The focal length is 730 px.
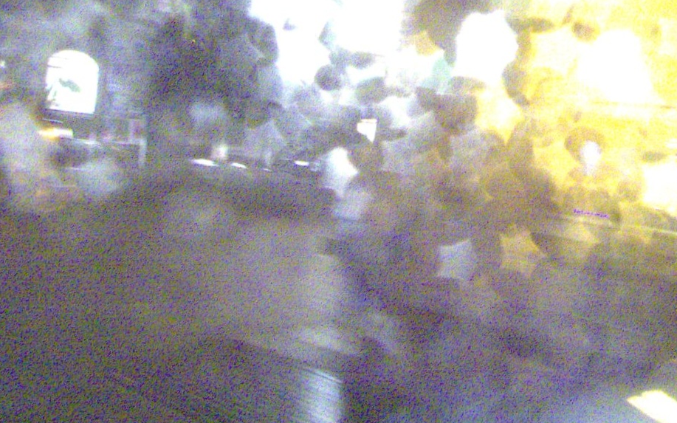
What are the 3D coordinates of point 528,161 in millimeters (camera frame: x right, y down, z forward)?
(1559, -391, 5804)

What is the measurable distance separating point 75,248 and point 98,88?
25.5 m

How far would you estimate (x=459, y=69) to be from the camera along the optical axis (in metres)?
5.96

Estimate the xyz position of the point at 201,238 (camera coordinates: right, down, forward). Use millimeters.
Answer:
(-1560, 292, 8904)

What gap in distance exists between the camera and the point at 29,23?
3021 centimetres

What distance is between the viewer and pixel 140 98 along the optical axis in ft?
88.3

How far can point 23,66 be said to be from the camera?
30.8 meters

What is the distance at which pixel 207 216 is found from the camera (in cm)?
1110

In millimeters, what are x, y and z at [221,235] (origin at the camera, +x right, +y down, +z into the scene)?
(-1376, 276, 9202)

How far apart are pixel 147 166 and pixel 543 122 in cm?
1734

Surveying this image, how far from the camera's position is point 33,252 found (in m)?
7.35

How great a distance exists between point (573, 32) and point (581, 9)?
0.22m

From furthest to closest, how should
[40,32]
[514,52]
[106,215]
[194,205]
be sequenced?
1. [40,32]
2. [194,205]
3. [106,215]
4. [514,52]

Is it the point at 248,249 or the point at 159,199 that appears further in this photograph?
the point at 159,199

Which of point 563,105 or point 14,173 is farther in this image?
point 14,173

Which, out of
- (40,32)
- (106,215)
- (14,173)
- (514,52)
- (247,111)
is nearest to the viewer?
(514,52)

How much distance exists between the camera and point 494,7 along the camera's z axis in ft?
19.0

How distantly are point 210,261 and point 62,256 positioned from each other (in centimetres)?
130

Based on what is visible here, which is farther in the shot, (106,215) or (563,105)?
(106,215)

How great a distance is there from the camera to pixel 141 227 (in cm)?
947

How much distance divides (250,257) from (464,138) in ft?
9.85

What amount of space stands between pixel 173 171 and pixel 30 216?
12.2 m

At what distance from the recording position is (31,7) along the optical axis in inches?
1192
